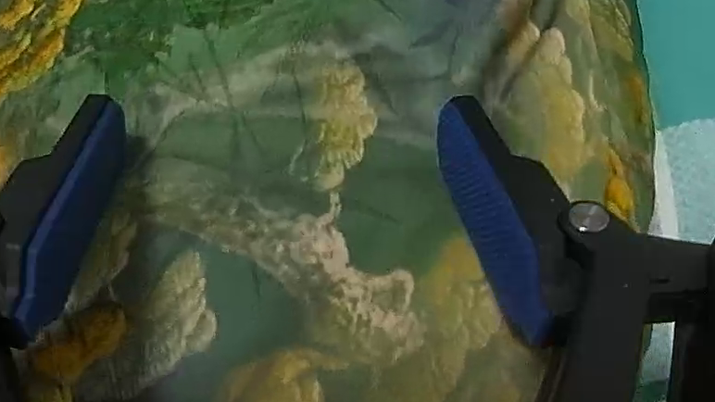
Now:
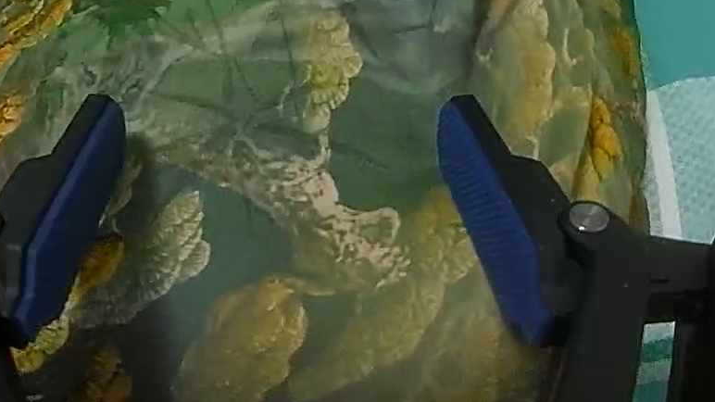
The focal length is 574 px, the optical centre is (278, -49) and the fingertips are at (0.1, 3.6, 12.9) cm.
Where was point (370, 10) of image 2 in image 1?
[385, 59]
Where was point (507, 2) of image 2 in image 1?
[527, 47]
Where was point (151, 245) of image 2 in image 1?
[153, 317]
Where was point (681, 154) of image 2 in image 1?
[685, 197]
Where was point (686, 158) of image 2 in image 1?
[690, 202]
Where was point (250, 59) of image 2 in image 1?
[258, 114]
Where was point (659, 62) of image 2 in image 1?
[667, 103]
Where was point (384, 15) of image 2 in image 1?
[400, 63]
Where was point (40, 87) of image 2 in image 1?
[30, 137]
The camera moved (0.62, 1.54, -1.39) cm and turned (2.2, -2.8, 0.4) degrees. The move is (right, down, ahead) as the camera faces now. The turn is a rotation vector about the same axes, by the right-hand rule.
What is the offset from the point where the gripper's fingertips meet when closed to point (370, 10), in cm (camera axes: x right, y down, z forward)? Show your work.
Match in image 1: (385, 59)
Lens distortion: small
Corrected for the turn = (385, 59) rotated by (-2.2, 2.8, -0.4) degrees = (416, 82)
Parallax in y = 82 - 10 = 72 px
Pixels from centre = 82 - (-49) = 131 px
Depth = (focal length · move down - pixels from centre · move ahead) / parallax = (574 · 1.54 - 131 · (-1.39)) / 72 = (883.96 - (-182.09)) / 72 = 1066.05 / 72 = 14.8 cm
Right of the camera = (x - centre x) · depth / focal length = (370 - 278) · 14.8 / 574 = 2.4 cm
Down from the camera = (y - centre y) · depth / focal length = (10 - (-49)) · 14.8 / 574 = 1.5 cm
Offset = (right, down, depth) - fingertips = (2.4, 1.5, 14.8) - (0.1, 3.6, 12.9) = (2.3, -2.1, 1.9) cm
Between the fingers? no
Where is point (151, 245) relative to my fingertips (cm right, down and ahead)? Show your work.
Match in image 1: (153, 317)
Lens distortion: too large to triangulate
Depth by eye ≈ 11.5 cm
Right of the camera ≈ -2.9 cm
Down from the camera ≈ 6.6 cm
Offset = (right, down, depth) - fingertips = (-2.9, 6.6, 11.5) - (0.1, 3.6, 12.9) = (-3.0, 3.0, -1.4) cm
Between the fingers? no
